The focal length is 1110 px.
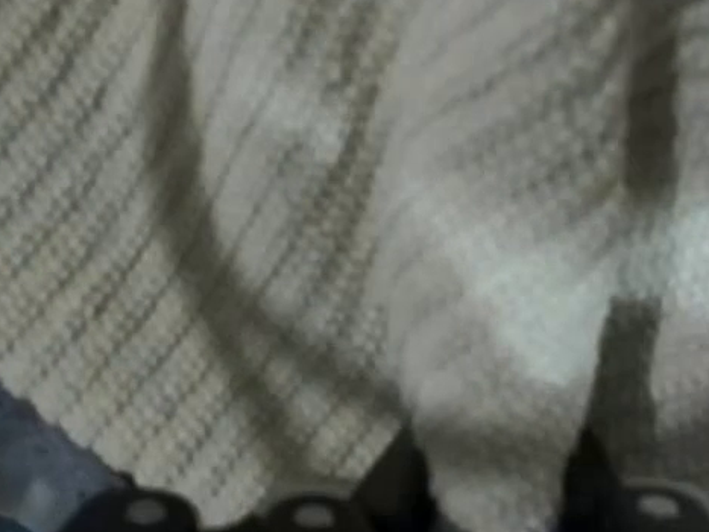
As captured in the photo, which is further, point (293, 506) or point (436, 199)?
point (436, 199)

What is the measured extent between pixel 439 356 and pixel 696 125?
48mm

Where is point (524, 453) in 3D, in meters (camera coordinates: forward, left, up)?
(0.140, -0.021, -0.024)

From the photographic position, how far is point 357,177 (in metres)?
0.158

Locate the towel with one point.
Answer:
[217,192]

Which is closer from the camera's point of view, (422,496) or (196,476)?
(422,496)

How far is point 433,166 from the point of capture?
146 millimetres

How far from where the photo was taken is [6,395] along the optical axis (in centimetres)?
18.2

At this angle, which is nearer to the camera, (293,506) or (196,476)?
(293,506)

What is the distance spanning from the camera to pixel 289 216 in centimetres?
16.0

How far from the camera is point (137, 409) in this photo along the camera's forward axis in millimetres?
163

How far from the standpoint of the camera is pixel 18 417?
0.597 feet

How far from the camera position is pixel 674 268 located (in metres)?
0.162

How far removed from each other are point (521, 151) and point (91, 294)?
6.5 cm

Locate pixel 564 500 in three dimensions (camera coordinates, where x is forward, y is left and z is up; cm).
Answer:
(13.9, -2.6, -2.9)

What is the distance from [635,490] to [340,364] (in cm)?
4.8

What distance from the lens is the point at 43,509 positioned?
0.586 feet
